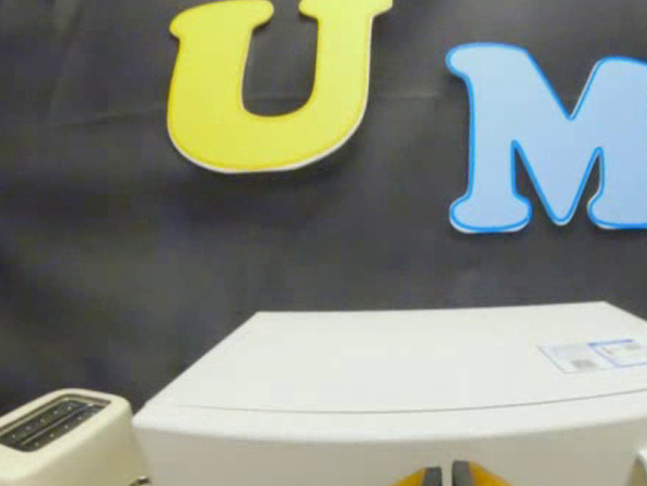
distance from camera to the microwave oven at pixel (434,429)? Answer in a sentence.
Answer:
That's 229 mm.
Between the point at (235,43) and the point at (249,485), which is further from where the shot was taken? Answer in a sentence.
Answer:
The more distant is the point at (235,43).
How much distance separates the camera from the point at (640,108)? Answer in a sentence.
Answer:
It's roughly 589 mm from the lens.
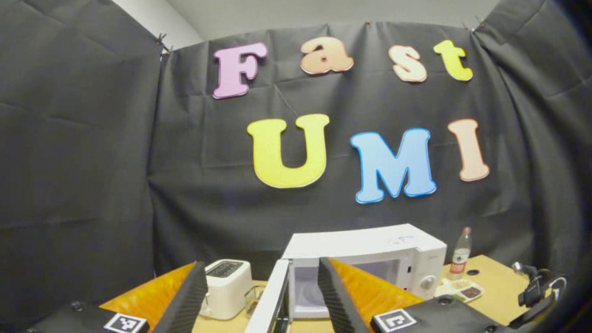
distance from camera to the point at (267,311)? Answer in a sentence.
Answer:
That's 308 mm.
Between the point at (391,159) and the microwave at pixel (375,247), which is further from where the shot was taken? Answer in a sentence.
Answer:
The more distant is the point at (391,159).
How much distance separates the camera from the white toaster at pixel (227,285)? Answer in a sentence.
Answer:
It's roughly 576 mm from the lens.
